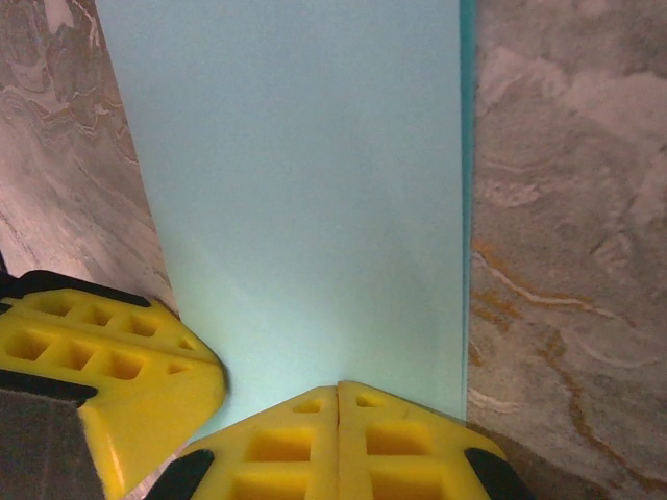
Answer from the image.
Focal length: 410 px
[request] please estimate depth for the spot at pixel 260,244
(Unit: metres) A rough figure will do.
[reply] 0.10 m
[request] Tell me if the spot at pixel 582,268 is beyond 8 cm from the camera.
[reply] no
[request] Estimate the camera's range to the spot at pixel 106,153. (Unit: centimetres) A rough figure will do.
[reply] 14 cm
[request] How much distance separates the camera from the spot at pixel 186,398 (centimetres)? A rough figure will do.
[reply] 12 cm
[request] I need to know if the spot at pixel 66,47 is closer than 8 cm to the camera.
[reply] no
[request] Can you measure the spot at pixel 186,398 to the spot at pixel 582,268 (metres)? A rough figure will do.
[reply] 0.11 m
